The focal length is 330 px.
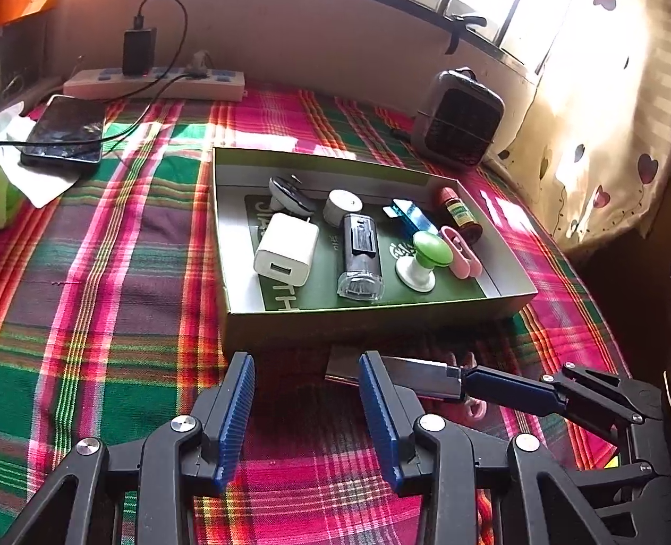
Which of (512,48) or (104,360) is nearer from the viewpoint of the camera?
(104,360)

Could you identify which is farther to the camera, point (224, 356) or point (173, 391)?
point (224, 356)

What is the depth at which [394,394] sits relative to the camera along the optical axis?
0.313 ft

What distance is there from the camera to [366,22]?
431 millimetres

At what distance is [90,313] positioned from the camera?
141 mm

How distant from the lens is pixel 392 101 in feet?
1.805

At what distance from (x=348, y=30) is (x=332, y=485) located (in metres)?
0.592

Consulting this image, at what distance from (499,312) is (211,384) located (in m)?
0.209

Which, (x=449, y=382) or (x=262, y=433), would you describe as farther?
(x=449, y=382)

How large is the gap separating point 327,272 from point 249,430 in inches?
4.56

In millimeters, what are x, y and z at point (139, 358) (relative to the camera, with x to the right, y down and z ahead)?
(-96, 43, 137)

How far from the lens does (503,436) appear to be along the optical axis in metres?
0.178

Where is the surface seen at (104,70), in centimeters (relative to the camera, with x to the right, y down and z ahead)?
(-31.9, -29.3, 31.2)

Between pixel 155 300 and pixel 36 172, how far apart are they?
0.159 m

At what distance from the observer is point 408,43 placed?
468 mm

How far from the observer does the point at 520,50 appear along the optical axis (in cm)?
50.7

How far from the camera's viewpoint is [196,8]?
0.355 m

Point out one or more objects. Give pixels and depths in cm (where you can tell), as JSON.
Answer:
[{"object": "green cardboard box", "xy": [507, 296]}, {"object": "white power strip", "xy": [156, 82], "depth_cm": 31.8}, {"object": "black torch", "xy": [358, 256], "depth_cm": 20.7}, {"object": "white charger", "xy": [286, 256], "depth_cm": 18.6}, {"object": "phone", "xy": [65, 130], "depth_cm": 20.1}, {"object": "small grey fan heater", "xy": [457, 120], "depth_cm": 39.4}]
